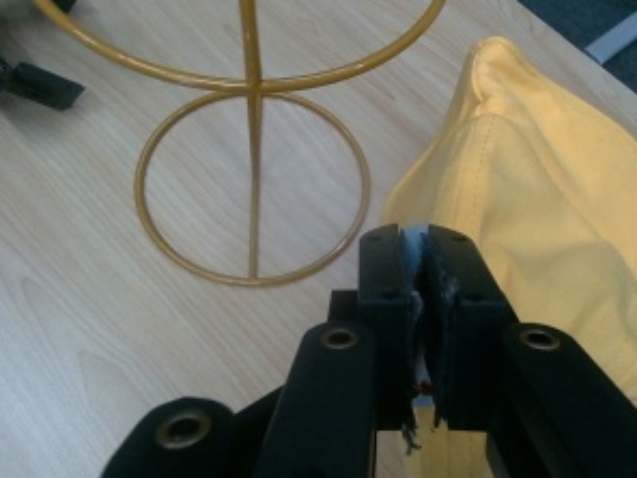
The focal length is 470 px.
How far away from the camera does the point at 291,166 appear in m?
0.34

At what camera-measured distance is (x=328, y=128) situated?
0.36 meters

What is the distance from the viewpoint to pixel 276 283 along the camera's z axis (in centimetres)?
30.5

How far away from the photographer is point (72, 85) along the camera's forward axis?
13.11 inches

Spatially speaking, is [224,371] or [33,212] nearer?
[224,371]

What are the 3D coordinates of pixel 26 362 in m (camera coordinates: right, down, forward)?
(-0.163, 0.070, 0.279)

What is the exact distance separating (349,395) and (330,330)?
0.053 ft

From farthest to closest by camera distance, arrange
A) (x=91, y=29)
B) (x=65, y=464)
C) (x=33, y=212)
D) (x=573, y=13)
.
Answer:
(x=573, y=13) > (x=91, y=29) > (x=33, y=212) > (x=65, y=464)

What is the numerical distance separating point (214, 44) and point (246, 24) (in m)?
0.28

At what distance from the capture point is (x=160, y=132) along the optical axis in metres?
0.35

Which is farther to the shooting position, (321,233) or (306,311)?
(321,233)

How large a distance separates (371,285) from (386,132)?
11.70 inches

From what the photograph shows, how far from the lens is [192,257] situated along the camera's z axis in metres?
0.31

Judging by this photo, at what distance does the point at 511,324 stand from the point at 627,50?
65.04 inches

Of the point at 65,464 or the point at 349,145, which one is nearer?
the point at 65,464

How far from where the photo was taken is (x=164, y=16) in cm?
39.7

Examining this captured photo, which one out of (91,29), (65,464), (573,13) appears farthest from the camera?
(573,13)

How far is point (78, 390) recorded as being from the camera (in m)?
0.27

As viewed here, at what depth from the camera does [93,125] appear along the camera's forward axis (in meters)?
0.35

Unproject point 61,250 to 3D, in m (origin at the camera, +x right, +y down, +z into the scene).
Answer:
(-0.159, 0.008, 0.308)

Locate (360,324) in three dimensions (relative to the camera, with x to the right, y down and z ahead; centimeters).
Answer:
(0.7, 1.4, 7.7)

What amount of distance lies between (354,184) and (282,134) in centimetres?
6.6

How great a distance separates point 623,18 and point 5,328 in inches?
69.28
